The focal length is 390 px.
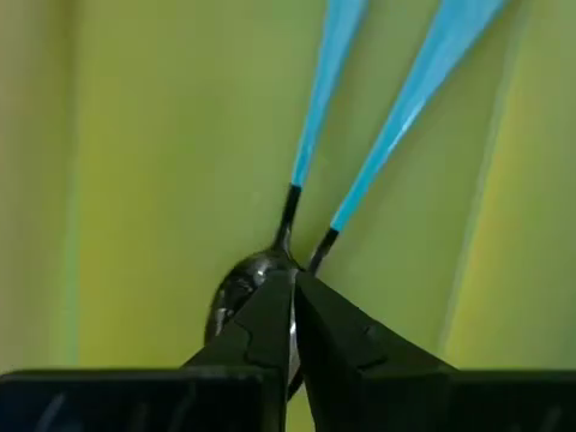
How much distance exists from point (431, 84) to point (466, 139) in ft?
0.078

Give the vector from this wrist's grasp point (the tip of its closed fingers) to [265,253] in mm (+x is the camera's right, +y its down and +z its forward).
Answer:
(-10, -5, 50)

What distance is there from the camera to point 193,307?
178 millimetres

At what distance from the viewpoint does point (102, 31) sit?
0.156 meters

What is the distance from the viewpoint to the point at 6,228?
5.70 inches

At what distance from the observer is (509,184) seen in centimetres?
14.7

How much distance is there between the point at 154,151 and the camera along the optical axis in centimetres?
16.5

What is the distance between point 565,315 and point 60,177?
21.2 centimetres

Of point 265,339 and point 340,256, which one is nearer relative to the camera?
point 265,339

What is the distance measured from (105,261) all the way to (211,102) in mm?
90

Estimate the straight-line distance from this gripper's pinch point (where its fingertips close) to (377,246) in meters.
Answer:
0.060

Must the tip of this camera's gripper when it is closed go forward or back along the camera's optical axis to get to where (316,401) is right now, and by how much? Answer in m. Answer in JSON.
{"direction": "back", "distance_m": 0.027}

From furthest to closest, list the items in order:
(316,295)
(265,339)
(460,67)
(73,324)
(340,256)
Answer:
(73,324) → (340,256) → (460,67) → (316,295) → (265,339)

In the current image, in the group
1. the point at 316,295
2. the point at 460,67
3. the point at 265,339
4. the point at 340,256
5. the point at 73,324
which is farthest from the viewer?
the point at 73,324

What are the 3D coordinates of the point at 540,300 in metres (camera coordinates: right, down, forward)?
(0.095, 0.032, 0.154)

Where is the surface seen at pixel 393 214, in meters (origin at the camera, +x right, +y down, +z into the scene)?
(0.041, -0.001, 0.155)

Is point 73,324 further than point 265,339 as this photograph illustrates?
Yes

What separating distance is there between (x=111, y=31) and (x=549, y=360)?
0.220m

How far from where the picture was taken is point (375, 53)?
14.2cm

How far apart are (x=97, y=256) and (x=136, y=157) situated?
2.04 inches

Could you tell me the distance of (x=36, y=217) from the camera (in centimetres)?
15.7

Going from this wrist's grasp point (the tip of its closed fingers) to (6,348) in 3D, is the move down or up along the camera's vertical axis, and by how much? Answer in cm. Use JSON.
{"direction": "down", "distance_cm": 3.7}

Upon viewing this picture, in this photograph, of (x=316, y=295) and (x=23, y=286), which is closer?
(x=316, y=295)

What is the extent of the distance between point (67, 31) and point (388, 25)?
0.411ft

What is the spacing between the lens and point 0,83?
130 millimetres

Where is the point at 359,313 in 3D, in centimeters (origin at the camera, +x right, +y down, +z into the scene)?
(1.4, 2.0, 7.9)

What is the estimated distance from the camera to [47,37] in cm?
14.2
